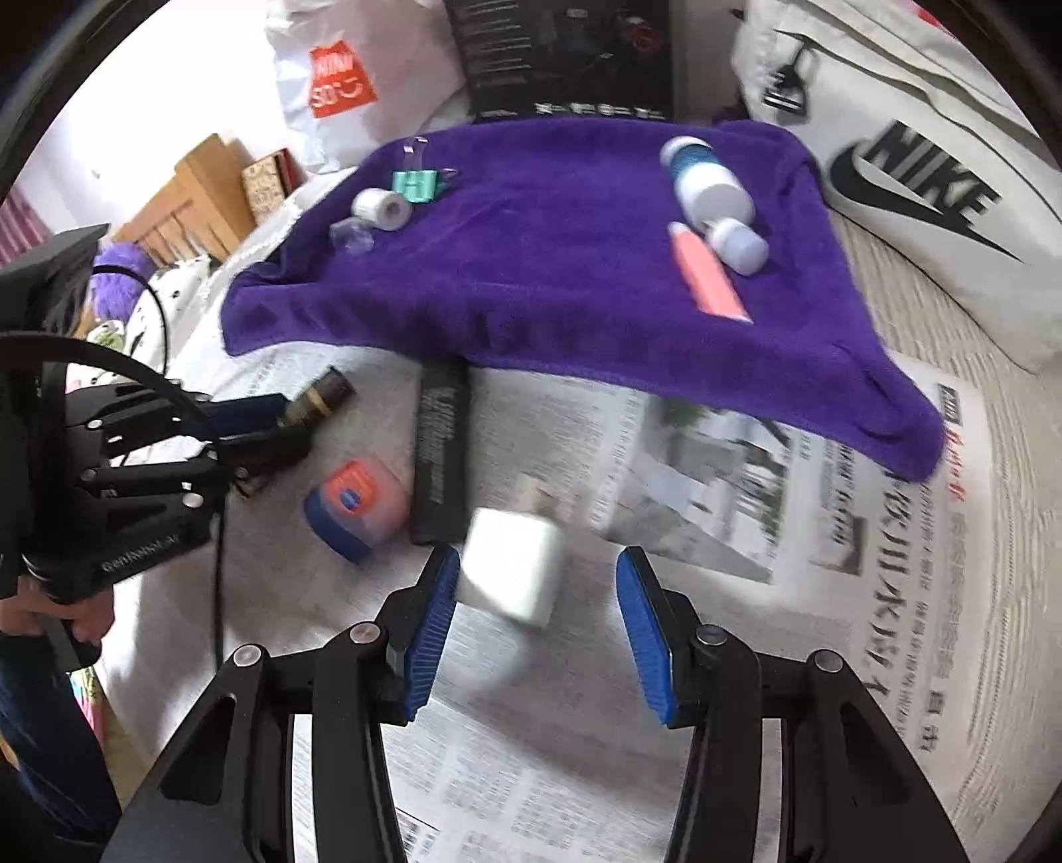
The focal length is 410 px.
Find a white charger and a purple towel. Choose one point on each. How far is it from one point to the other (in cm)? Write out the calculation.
White charger: at (514, 552), depth ≈ 10.9 cm
Purple towel: at (543, 265), depth ≈ 19.2 cm
Gap across the image ≈ 12.2 cm
Depth gap = 19.2 − 10.9 = 8.3 cm
Distance = √(gap across the image² + depth gap²) = √(12.2² + 8.3²) = 14.8 cm
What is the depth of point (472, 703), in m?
0.108
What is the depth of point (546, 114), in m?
0.305
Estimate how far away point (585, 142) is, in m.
0.232
